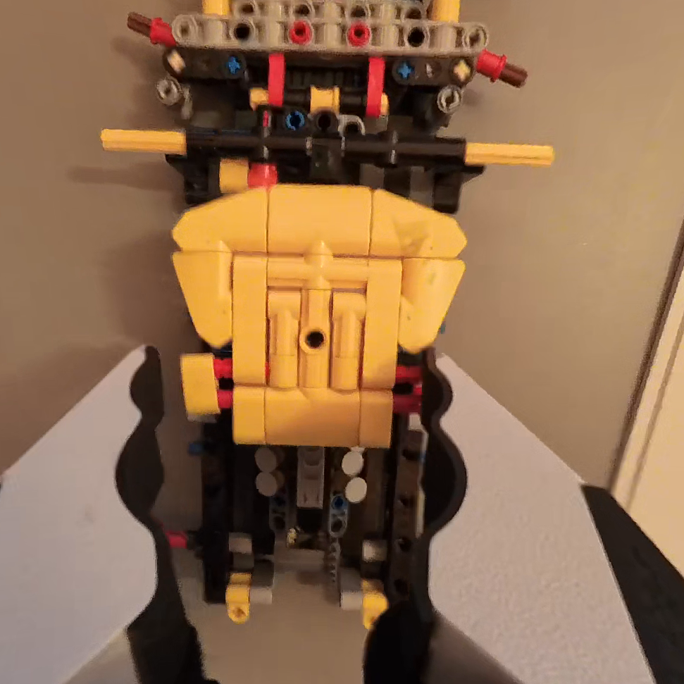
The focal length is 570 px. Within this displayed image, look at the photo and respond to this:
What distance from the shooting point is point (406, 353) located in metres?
0.15

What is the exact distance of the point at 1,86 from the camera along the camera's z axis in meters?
0.19

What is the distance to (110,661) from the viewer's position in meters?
0.06

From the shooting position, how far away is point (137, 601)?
0.217 ft

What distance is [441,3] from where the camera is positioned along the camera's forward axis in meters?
0.17

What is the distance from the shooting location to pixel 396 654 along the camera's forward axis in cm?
21.5

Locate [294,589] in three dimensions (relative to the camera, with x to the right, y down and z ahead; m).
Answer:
(-0.020, 0.099, 0.212)

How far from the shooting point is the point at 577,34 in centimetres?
20.1

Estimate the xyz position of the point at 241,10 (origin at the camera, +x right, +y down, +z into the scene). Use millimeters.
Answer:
(-30, -92, 173)

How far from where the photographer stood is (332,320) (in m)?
0.14

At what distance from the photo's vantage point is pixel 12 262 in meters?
0.19
